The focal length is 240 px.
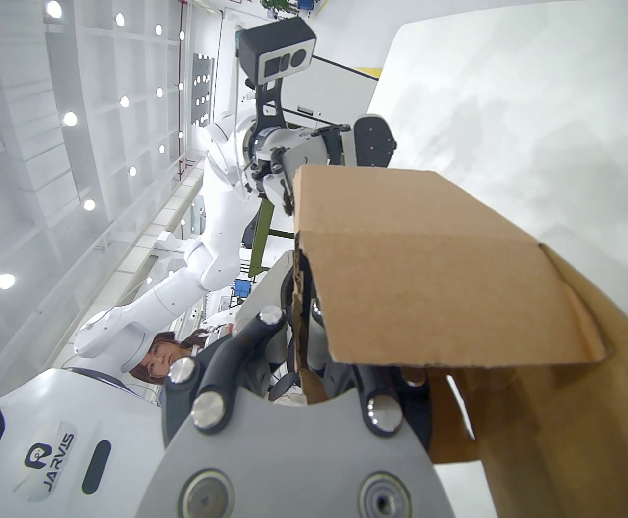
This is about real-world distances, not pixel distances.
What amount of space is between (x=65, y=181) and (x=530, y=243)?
564.1 cm

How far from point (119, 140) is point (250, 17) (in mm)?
3746

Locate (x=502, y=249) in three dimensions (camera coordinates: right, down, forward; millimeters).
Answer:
(55, 2, 67)

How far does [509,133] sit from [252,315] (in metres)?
0.265

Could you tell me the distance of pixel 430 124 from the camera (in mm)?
306

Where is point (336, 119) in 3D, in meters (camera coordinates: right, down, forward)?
(0.132, -0.738, 1.385)

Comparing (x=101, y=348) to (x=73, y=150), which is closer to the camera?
(x=101, y=348)

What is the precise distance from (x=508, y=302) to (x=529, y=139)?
214mm

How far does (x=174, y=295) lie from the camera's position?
1.688 ft

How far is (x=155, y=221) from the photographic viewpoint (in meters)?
5.584

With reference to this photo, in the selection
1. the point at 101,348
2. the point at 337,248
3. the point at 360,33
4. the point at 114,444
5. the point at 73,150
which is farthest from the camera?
the point at 73,150

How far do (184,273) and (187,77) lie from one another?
684.8cm

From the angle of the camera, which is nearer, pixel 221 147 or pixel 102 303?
pixel 221 147

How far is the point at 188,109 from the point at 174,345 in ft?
21.678

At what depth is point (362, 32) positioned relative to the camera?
6.985 ft

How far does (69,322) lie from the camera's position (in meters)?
3.736

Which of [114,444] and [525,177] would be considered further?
[114,444]

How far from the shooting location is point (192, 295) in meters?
0.529

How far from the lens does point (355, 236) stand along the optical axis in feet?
0.227

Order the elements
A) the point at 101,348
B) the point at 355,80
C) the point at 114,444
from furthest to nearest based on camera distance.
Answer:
the point at 355,80, the point at 101,348, the point at 114,444

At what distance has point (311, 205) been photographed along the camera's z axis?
84 millimetres

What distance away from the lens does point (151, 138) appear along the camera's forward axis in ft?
16.889

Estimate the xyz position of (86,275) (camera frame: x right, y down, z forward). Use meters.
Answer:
(-4.212, 0.598, 4.030)
